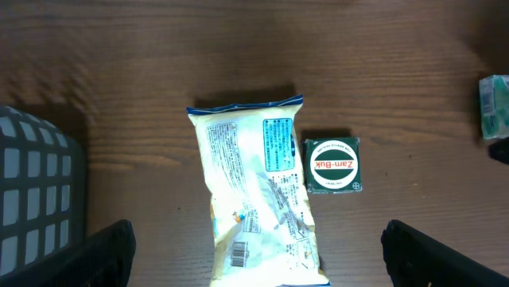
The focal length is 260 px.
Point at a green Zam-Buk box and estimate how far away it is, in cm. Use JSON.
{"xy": [332, 160], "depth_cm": 29.8}
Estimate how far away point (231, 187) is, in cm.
28.1
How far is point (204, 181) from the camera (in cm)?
32.0
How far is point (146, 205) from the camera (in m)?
0.317
